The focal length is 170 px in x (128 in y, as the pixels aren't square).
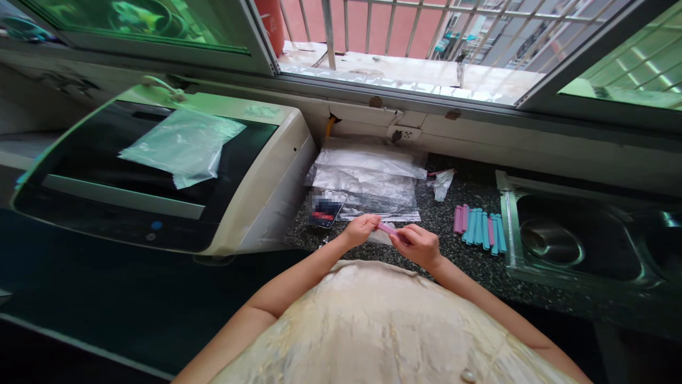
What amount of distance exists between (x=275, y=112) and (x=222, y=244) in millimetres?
482

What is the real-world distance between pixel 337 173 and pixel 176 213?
17.01 inches

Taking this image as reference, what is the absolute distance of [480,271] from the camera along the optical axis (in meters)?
0.450

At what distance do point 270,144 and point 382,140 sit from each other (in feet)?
1.352

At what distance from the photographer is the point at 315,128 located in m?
0.678

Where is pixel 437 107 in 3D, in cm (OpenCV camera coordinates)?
(28.5, -33.0, 47.5)

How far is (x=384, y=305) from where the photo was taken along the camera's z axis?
19.0cm

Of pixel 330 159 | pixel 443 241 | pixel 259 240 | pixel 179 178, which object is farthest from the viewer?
pixel 330 159

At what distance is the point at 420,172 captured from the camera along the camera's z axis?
57.4cm

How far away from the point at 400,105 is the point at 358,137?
0.220 metres

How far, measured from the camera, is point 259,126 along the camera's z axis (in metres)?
0.487

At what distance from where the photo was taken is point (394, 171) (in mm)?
572

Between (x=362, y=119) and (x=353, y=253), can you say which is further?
(x=362, y=119)

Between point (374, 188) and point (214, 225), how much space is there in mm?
446

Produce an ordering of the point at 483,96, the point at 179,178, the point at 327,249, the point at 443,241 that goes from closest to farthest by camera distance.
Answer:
the point at 327,249 → the point at 179,178 → the point at 443,241 → the point at 483,96

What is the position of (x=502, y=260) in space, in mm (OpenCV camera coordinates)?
(481, 269, 456)

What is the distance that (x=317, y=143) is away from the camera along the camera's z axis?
2.338 ft

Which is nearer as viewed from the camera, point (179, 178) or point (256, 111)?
point (179, 178)

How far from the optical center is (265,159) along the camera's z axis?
1.482 feet

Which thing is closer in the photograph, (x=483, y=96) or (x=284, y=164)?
(x=284, y=164)

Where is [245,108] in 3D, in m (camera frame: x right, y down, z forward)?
(-0.274, -0.323, 0.525)

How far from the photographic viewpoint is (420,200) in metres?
0.570

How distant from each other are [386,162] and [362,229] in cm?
37.1
